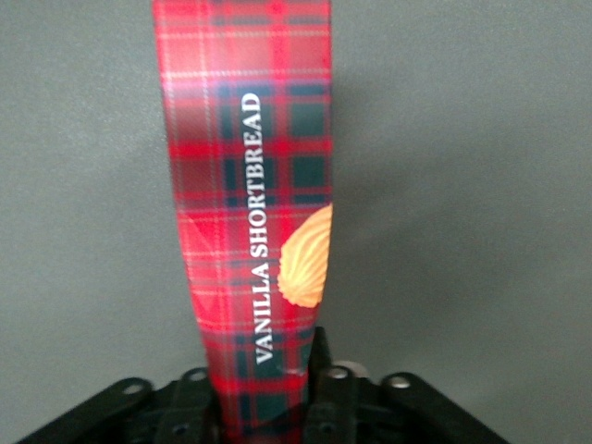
estimated depth of the point at (274, 426): 0.105 m
depth reading for the red cookie box at (251, 184): 0.086 m
farther target (the point at (67, 172), the point at (326, 27)): the point at (67, 172)
distance to the point at (561, 401) minus distance to the point at (227, 215): 0.144 m
range to the point at (72, 33): 0.169 m
the point at (464, 215) camera distance: 0.199 m
